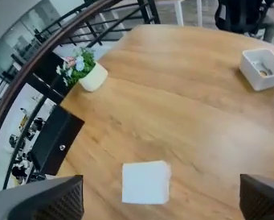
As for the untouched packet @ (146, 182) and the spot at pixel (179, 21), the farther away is the spot at pixel (179, 21).
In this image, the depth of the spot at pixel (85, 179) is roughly 36 cm.
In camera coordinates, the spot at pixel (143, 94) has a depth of 43 cm.
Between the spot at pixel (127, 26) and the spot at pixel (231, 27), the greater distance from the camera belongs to the spot at pixel (127, 26).
